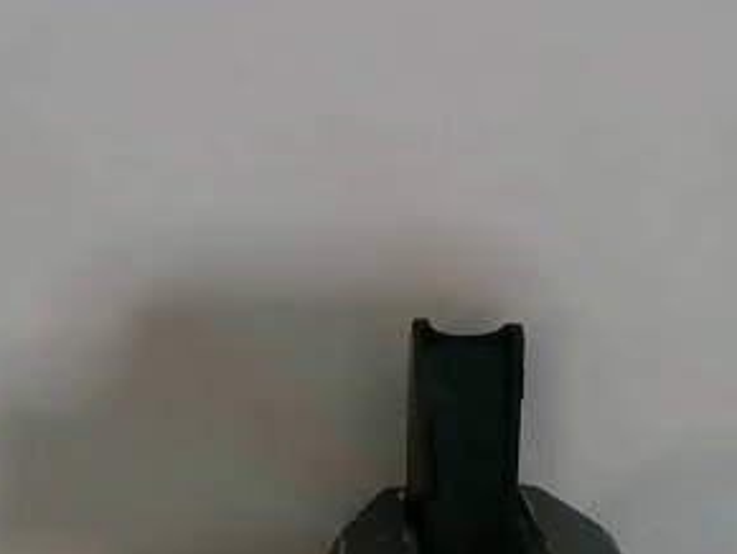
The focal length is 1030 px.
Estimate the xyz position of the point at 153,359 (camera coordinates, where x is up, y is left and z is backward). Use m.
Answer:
(-0.009, 0.023, -0.110)

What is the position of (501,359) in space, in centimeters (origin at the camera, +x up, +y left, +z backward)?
(-0.8, -1.3, -9.7)

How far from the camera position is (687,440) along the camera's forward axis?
107 millimetres

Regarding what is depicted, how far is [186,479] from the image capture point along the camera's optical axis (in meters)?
0.107

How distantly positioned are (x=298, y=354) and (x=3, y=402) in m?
0.032

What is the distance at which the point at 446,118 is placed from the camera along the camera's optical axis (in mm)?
118

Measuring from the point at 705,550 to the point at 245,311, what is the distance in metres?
0.055

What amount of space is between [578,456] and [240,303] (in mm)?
40

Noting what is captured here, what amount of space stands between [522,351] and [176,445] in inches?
1.48

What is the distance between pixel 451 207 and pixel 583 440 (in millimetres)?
29

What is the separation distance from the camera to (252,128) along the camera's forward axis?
0.119m

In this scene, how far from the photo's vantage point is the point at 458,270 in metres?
0.113

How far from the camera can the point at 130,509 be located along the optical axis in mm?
106

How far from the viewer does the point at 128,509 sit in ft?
0.346

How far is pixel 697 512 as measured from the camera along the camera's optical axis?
4.13 inches

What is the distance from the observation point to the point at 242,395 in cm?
10.9

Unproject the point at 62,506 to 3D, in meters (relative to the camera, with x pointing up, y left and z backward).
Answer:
(-0.024, 0.032, -0.105)
